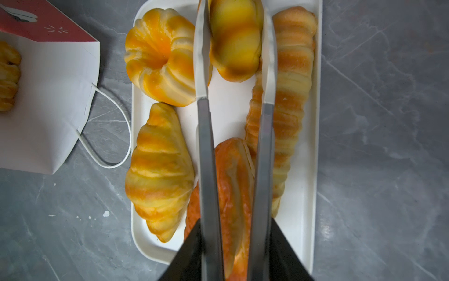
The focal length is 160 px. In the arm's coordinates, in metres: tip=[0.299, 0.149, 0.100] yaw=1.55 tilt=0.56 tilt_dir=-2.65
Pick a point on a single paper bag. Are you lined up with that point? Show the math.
Single paper bag: at (48, 109)
Where the gripper would land: (233, 225)
Gap right in the picture ~ -0.348 m
Gap up in the picture ~ 0.094 m
Picture right, in the arm's axes = (cos(yaw), sin(yaw)) = (cos(1.55), sin(1.55)) = (0.021, 1.000)
Picture up, in the arm's axes = (-sin(yaw), cos(yaw)) = (-1.000, 0.021)
Move = gap right * picture right + gap up * picture up = -0.348 * (0.021, 1.000) + 0.094 * (-1.000, 0.021) = (-0.101, -0.346) m
Target = tip + move = (0.299, 0.149) + (-0.101, -0.346) = (0.198, -0.197) m
Distance to move = sqrt((-0.101)**2 + (-0.346)**2) = 0.360 m
Lined up (within 0.02 m)? 0.360 >= 0.02, so no
